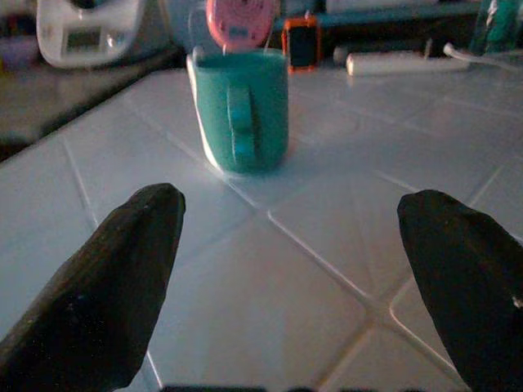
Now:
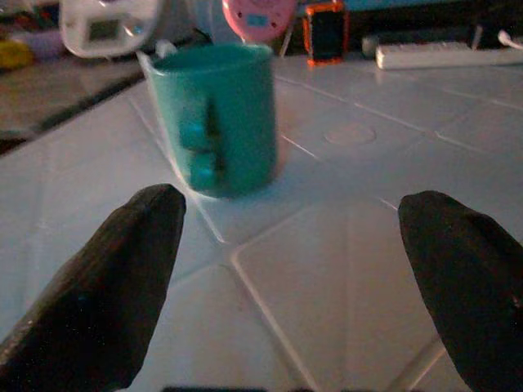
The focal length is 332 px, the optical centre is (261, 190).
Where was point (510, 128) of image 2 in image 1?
[459, 118]
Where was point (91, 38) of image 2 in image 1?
[69, 48]
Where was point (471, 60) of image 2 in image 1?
[423, 67]
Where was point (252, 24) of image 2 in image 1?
[234, 36]
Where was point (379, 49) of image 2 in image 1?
[349, 58]
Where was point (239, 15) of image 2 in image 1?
[222, 28]
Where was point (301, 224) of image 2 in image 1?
[315, 190]
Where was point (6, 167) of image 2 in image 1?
[28, 163]
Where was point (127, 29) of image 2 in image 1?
[107, 39]
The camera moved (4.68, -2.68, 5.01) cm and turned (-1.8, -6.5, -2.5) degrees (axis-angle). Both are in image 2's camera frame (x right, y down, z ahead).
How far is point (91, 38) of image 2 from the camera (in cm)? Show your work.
Same point in image 1: (69, 48)
Lens distortion: small
Without the rotation = (69, 48) rotated by (1.8, 6.5, 2.5) degrees = (120, 37)
Parallax in x = 120 − 91 = 29 px
Pixels from centre = 120 − 261 = -141 px
Depth = (focal length × move right − pixels from centre × move ahead) ÷ parallax = (332 × 4.68 − (-141) × 5.01) ÷ 29 = (1553.76 − (-706.41)) ÷ 29 = 2260.17 ÷ 29 = 77.9 cm
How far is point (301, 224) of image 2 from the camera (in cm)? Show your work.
Same point in image 1: (315, 190)
Lens distortion: small
Without the rotation = (315, 190) rotated by (1.8, 6.5, 2.5) degrees = (355, 183)
Parallax in x = 355 − 301 = 54 px
Pixels from centre = 355 − 261 = 94 px
Depth = (focal length × move right − pixels from centre × move ahead) ÷ parallax = (332 × 4.68 − 94 × 5.01) ÷ 54 = (1553.76 − 470.94) ÷ 54 = 1082.82 ÷ 54 = 20.1 cm
